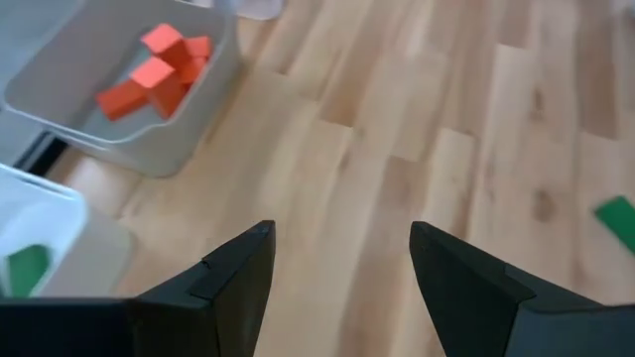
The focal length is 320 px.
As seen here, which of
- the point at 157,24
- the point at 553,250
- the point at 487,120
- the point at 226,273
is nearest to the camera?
the point at 226,273

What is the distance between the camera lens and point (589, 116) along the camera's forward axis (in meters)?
0.34

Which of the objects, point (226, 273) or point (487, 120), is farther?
point (487, 120)

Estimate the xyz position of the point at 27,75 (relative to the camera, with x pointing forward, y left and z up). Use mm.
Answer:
(276, 254, 92)

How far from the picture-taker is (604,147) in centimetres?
32.5

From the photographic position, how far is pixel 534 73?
367mm

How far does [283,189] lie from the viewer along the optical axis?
308 millimetres

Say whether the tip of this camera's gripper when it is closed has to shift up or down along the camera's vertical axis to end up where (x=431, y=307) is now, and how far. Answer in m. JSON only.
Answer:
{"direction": "down", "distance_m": 0.018}

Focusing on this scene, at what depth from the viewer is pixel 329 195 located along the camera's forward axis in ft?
1.00

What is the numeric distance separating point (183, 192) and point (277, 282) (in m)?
0.13

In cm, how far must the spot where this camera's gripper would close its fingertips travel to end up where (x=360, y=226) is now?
18.6

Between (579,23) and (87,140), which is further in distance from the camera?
(579,23)

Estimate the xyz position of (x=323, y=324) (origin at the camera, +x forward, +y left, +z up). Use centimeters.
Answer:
(25.8, -0.3, -11.6)

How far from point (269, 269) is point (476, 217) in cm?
25.7

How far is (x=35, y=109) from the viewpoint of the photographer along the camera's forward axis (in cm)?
28.9

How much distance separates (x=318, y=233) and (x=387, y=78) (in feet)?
0.64

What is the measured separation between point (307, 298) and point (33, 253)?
0.24m

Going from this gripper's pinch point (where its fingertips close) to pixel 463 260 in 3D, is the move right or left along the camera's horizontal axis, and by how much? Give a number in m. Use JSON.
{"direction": "right", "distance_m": 0.025}

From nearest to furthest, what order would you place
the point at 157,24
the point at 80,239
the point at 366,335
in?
the point at 80,239, the point at 366,335, the point at 157,24

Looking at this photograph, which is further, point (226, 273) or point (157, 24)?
point (157, 24)

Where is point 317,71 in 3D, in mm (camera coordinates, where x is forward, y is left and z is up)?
(370, 2, 126)

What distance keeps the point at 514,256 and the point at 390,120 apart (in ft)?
0.57

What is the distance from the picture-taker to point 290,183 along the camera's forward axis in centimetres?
31.0

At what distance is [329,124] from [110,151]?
202mm

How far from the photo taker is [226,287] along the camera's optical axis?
62 millimetres

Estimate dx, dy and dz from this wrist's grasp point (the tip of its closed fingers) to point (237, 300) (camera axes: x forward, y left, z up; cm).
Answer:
(-4.3, 2.7, -0.6)

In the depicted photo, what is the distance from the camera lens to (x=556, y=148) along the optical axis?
325 mm
